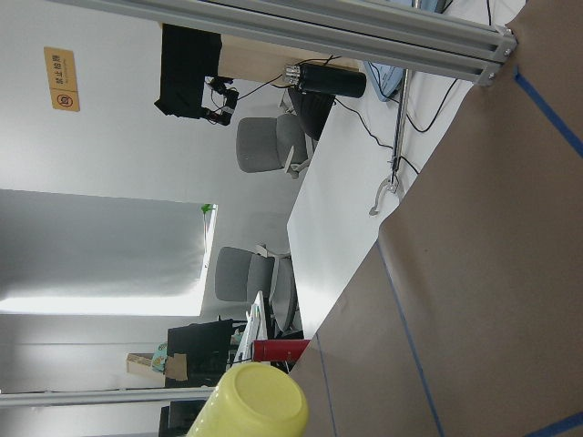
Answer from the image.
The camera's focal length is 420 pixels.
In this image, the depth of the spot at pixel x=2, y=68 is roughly 2.416 meters.
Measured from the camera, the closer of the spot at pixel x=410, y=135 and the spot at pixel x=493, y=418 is the spot at pixel x=493, y=418.
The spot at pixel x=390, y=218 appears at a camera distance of 0.773 meters.
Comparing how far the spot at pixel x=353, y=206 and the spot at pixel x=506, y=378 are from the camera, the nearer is the spot at pixel x=506, y=378.
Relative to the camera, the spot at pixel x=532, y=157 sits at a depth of 0.480 meters.
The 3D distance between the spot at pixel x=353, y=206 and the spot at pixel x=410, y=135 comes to 0.309 meters.
